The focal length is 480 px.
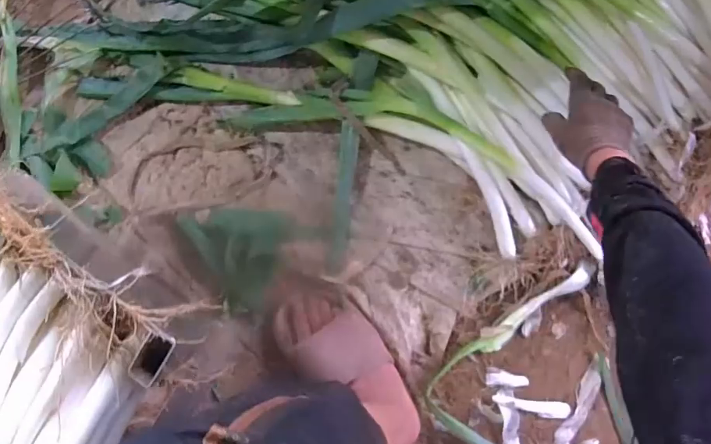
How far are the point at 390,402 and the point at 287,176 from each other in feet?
1.09

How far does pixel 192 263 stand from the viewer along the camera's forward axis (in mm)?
639

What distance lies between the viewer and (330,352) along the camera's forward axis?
0.58 m

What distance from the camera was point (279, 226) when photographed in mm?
656

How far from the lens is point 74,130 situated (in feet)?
2.03

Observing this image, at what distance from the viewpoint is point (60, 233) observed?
1.295 feet

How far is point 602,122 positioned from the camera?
1.459ft

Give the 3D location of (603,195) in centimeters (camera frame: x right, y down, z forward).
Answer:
(22.3, -3.1, 39.3)

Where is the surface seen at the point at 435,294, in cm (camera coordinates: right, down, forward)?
(10.9, 9.8, 64.1)

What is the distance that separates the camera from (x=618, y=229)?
364 millimetres

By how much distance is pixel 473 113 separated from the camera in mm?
598

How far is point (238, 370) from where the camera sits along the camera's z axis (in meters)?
0.61

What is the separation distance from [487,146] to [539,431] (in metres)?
0.43

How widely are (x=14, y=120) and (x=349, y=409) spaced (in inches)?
25.15

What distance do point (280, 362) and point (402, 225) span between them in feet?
0.81

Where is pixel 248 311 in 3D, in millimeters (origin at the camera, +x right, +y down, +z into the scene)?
(-146, 120, 634)
